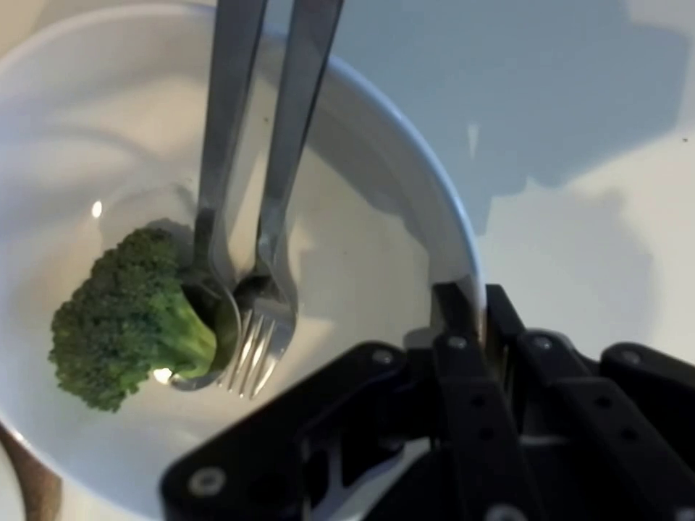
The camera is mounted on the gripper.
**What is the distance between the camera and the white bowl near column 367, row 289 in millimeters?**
The camera is 215mm from the white bowl near column 367, row 289.

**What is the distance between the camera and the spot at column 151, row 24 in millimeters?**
The camera is 161mm from the spot at column 151, row 24.

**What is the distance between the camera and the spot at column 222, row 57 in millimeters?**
The camera is 133mm from the spot at column 222, row 57.

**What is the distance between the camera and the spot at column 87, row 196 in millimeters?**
The camera is 213mm from the spot at column 87, row 196.

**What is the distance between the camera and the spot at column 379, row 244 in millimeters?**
The camera is 209mm from the spot at column 379, row 244.

